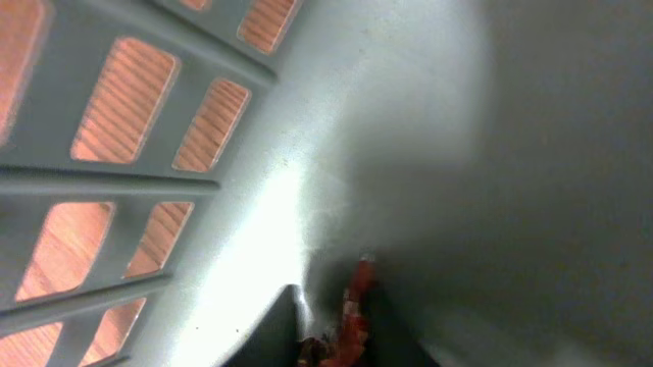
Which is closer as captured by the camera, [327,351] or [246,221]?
[327,351]

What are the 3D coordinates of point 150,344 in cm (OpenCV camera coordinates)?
(-6.3, 5.6, 11.5)

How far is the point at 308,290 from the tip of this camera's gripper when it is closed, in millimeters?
10

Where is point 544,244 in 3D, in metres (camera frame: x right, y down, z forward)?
(0.053, 0.015, 0.081)

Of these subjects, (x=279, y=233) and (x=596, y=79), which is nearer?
(x=596, y=79)

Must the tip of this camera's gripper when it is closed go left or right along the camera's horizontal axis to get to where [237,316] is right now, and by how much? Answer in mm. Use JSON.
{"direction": "left", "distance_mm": 30}

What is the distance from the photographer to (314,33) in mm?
91

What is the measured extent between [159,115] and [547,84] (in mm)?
91

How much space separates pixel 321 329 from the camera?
0.333ft

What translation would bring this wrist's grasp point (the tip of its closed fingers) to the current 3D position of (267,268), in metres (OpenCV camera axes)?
(-0.019, -0.006, 0.012)

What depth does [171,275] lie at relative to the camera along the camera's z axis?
4.18 inches

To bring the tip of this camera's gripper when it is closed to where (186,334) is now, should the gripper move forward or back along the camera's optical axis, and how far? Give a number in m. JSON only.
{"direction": "forward", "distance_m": 0.020}

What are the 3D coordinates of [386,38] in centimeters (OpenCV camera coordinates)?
(1.6, -4.1, 9.3)

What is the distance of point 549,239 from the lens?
8.1cm

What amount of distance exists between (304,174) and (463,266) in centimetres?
5.2

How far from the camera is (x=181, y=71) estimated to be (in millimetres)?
68

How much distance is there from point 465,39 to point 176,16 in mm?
70

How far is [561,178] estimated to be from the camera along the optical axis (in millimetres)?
80

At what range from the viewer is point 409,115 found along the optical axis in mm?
92

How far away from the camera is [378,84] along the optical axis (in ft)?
0.310

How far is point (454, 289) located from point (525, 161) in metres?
0.038

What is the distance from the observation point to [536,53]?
8.1cm

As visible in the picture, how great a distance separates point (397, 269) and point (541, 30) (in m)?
0.072

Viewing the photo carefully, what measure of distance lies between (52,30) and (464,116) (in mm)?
86

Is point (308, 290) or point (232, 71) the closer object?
point (232, 71)
